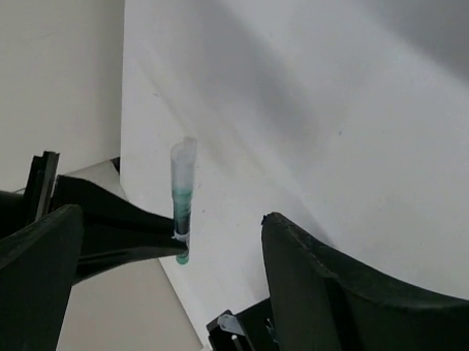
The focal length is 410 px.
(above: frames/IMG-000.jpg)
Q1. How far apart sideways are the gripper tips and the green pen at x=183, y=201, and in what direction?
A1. Right 4 mm

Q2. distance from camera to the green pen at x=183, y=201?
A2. Approximately 210 mm

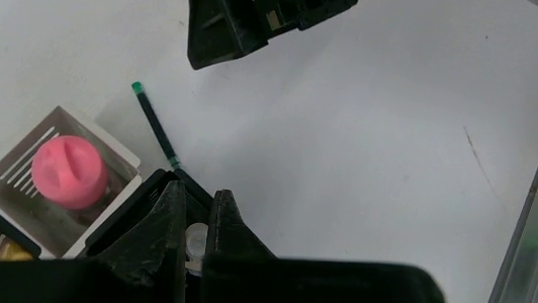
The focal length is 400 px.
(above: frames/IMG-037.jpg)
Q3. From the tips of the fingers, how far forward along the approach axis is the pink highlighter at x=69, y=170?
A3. Approximately 56 mm

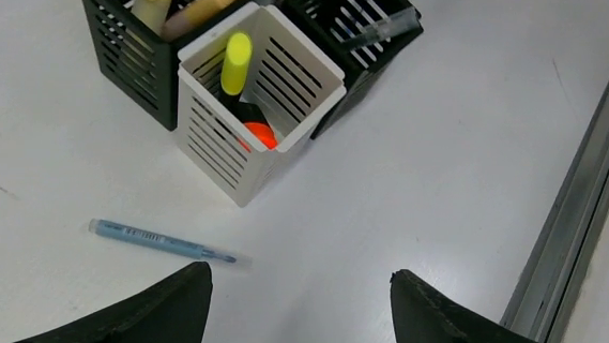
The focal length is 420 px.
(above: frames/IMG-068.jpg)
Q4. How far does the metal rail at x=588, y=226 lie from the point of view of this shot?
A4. Approximately 467 mm

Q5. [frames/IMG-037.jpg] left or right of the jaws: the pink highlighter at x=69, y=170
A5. Left

